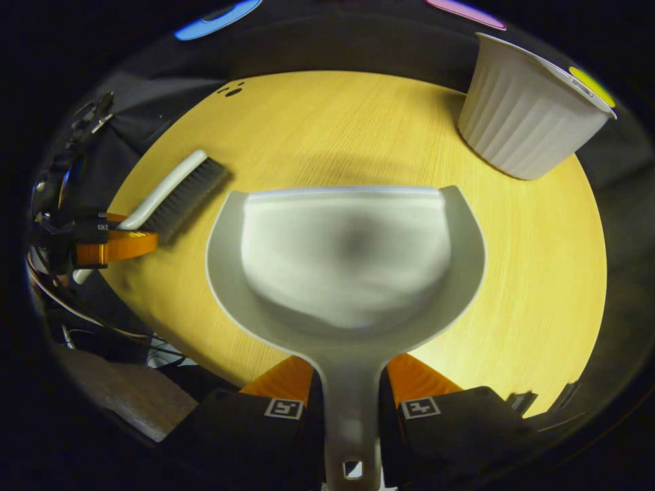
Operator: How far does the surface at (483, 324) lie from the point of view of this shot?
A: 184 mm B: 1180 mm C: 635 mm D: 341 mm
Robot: A: 184 mm
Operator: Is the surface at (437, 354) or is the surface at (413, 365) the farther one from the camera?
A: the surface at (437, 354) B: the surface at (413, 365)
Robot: A: the surface at (437, 354)
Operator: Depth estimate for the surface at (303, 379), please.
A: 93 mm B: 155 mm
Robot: A: 93 mm
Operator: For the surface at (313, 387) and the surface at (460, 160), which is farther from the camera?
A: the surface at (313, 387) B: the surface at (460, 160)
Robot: B: the surface at (460, 160)
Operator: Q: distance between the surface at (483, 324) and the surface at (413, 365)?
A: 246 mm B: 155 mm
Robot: B: 155 mm
